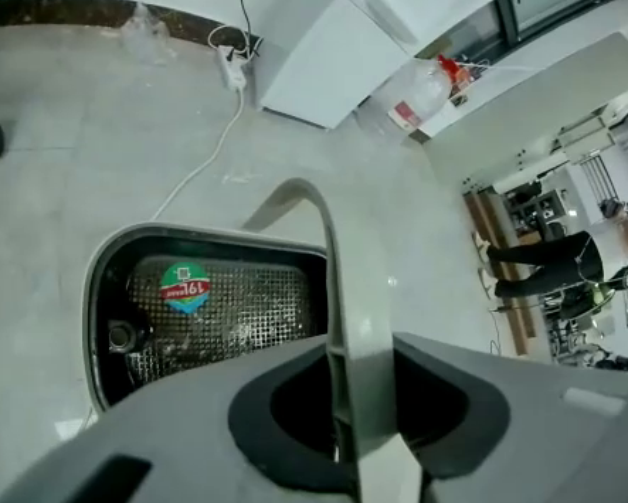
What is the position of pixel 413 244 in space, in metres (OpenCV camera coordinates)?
(0.418, -0.025, 0.844)

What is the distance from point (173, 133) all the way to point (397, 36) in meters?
0.597

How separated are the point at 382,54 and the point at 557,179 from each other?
6.900 meters

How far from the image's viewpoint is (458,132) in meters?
1.182

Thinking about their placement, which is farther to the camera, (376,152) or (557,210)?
(557,210)

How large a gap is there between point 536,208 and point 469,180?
1.998 m

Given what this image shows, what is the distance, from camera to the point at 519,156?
0.960m

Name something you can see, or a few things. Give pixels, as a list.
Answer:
- white handle [333,254]

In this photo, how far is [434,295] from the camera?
32.33 inches

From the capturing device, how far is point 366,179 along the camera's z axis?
0.793 metres

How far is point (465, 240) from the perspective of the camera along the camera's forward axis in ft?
4.384

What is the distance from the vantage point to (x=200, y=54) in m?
0.505

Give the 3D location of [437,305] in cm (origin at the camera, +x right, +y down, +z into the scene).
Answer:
(51.3, 24.4, 80.8)

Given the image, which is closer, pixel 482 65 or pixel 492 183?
pixel 482 65

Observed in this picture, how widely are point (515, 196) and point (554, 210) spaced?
1.260 m

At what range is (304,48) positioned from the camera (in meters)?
0.398

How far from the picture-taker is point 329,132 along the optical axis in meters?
0.752

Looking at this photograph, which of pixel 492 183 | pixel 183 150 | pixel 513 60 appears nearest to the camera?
pixel 183 150
